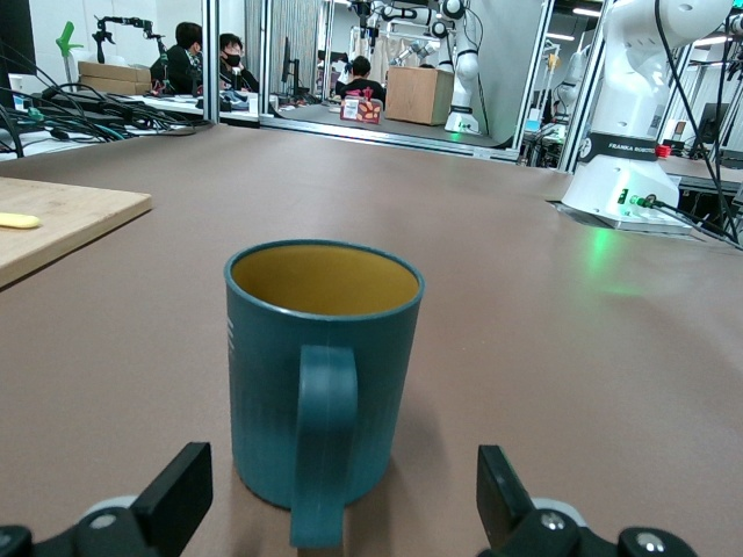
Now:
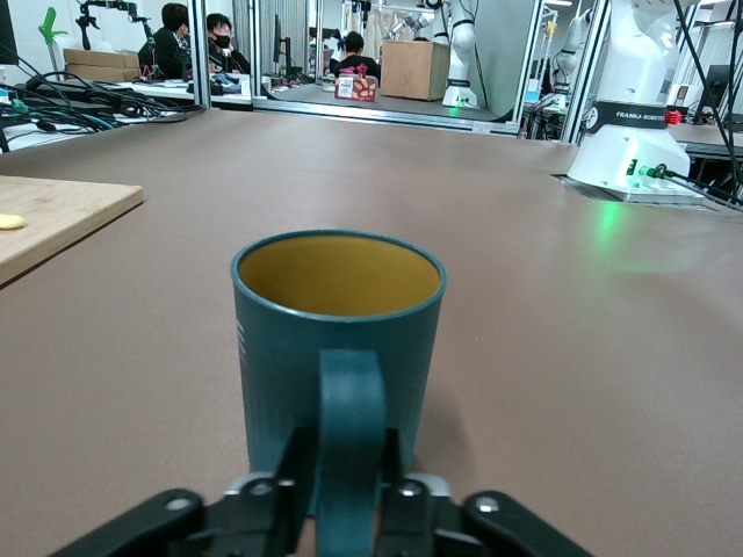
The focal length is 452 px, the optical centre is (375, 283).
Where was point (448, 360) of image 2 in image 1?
[436, 366]
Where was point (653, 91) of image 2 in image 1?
[643, 125]
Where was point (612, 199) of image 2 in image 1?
[603, 225]
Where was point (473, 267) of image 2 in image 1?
[465, 283]
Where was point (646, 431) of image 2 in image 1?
[618, 437]
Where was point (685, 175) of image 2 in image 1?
[674, 206]
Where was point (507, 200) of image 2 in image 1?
[502, 222]
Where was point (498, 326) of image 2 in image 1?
[485, 338]
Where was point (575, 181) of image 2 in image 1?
[569, 208]
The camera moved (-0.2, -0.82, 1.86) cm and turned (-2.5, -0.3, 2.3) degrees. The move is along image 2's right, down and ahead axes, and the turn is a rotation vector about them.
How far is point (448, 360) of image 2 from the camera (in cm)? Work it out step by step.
Match in image 1: (436, 366)
Lens distortion: small
Corrected for the turn = (436, 366) rotated by (2.5, 0.3, -2.3) degrees = (441, 343)
Disparity in y = 343 - 360 = -17 px
Pixels from centre = 343 - 283 = 60 px
Depth = (focal length * move down - pixels from centre * move ahead) / disparity = (452 * (-0.82) - 60 * 1.86) / (-17) = (-370.64 - 111.6) / (-17) = -482.24 / (-17) = 28.4 cm
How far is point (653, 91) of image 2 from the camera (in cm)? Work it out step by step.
Match in image 1: (643, 125)
Lens distortion: small
Corrected for the turn = (643, 125) rotated by (2.5, 0.3, -2.3) degrees = (644, 91)
Disparity in x = 644 - 653 = -9 px, too small to triangulate
Depth by eye: about 71.0 cm
